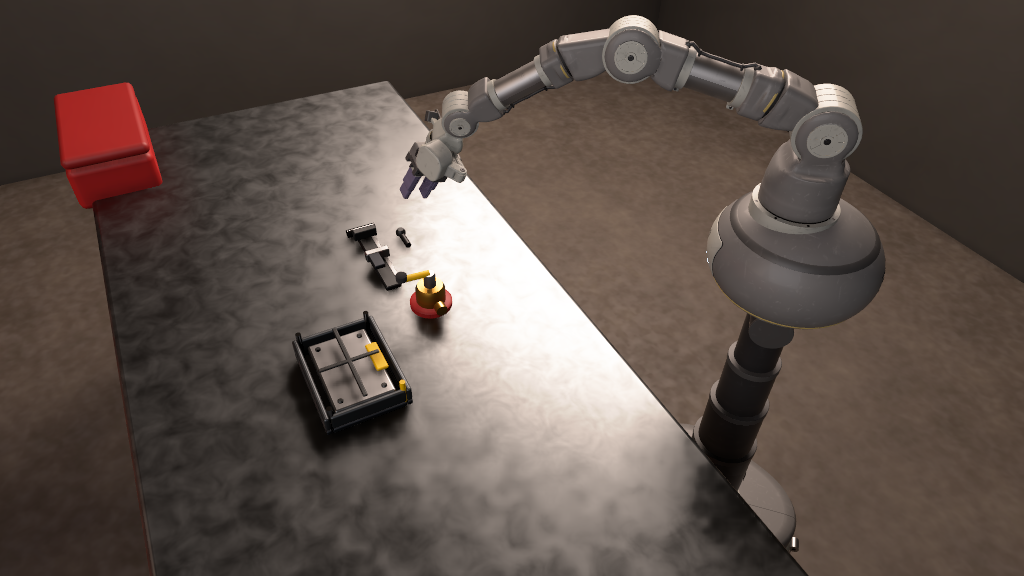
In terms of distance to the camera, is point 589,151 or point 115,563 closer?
point 115,563

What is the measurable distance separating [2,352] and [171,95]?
155.5cm

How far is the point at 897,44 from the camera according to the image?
3347 millimetres

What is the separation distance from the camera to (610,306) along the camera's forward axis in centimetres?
297.8

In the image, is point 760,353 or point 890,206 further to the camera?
point 890,206

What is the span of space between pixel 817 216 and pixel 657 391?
4.708 feet

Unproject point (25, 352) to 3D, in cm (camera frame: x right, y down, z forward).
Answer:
(-185.4, 24.6, 271.1)

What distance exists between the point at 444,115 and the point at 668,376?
5.539ft

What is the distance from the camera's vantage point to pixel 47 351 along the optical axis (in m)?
2.717

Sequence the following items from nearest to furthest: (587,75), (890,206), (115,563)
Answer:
(587,75)
(115,563)
(890,206)

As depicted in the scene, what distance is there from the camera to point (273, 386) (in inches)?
58.72

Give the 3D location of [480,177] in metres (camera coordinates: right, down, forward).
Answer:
(-0.163, -0.571, 3.673)

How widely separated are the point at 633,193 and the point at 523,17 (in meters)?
1.476

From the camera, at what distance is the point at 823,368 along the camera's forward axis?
9.019 ft

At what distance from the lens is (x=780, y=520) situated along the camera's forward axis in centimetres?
197.6

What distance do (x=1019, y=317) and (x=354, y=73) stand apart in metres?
3.469

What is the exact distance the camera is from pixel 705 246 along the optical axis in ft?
10.805

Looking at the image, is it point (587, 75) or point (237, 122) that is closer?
point (587, 75)

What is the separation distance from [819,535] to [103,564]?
7.135 ft

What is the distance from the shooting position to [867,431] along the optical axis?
2.531m

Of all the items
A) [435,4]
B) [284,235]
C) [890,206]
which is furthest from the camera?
[435,4]

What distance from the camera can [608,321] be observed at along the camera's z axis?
2.912m

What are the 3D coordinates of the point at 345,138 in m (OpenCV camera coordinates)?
(-0.524, -0.470, 2.238)
